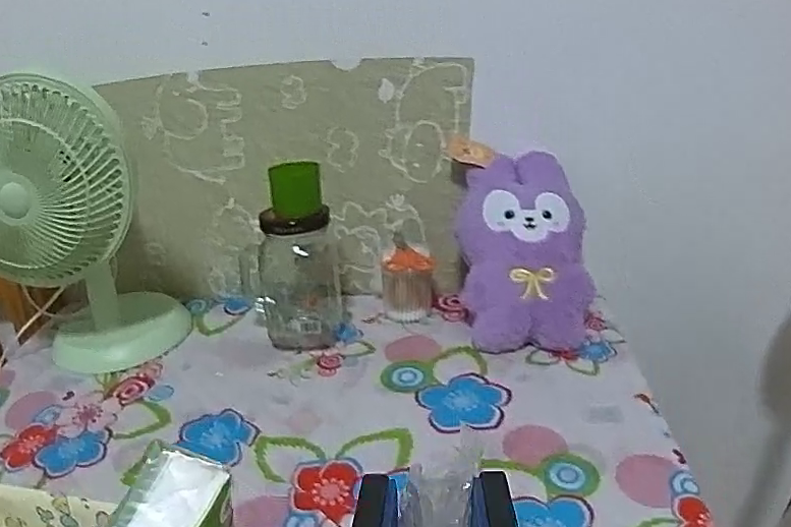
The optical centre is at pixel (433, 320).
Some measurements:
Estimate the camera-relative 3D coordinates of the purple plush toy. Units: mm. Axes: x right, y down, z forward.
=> (97, -47, 613)
